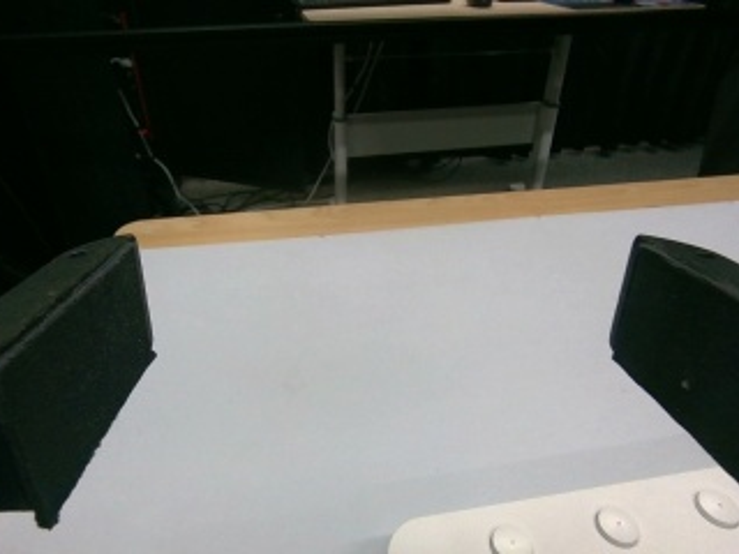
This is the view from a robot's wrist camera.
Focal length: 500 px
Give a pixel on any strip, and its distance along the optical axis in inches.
<617, 525>, 7.7 in
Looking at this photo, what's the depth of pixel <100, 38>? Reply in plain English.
Roughly 38.6 in from the viewpoint.
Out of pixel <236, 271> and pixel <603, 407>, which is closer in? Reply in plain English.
The nearer one is pixel <603, 407>.
